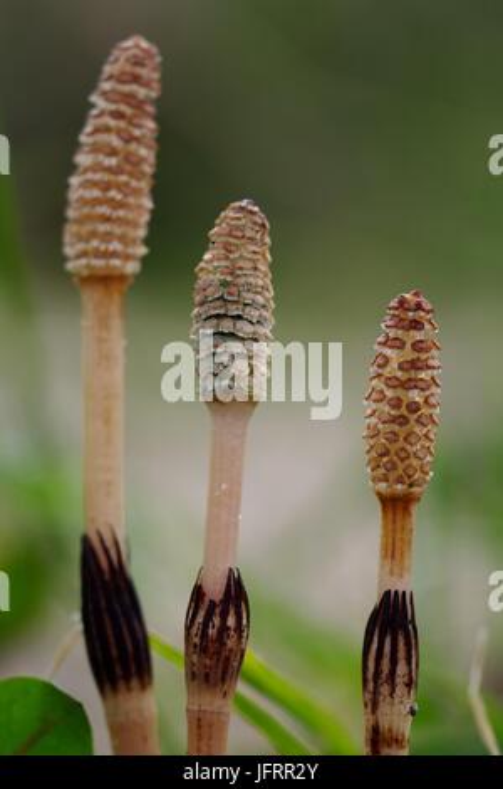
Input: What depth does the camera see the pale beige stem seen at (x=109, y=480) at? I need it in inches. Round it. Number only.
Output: 11
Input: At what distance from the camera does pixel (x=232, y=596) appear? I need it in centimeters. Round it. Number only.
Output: 27
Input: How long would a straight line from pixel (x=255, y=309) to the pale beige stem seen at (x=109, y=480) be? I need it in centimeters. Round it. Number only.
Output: 4
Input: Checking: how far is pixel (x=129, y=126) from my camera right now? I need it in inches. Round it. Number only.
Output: 11
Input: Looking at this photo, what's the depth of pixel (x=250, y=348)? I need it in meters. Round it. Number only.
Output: 0.26
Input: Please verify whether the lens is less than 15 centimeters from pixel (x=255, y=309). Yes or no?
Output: no
